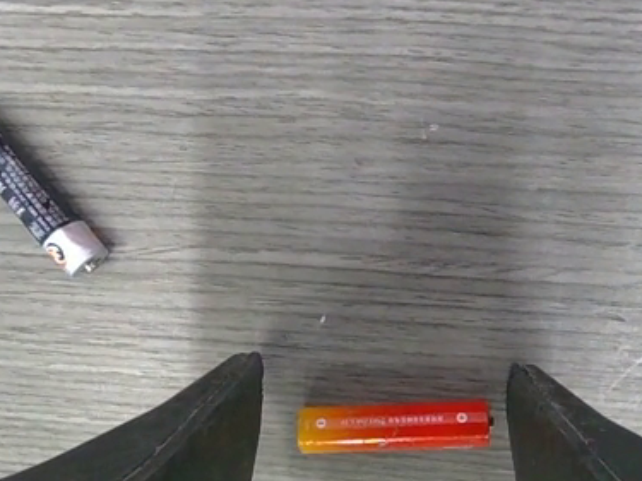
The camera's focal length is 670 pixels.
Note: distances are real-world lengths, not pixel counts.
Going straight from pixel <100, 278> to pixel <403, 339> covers 71 mm.
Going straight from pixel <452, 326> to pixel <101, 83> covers 94 mm.
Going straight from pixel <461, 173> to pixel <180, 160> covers 62 mm.
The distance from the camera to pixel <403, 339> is 149 mm.
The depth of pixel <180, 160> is 154 mm.
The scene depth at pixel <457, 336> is 147 mm.
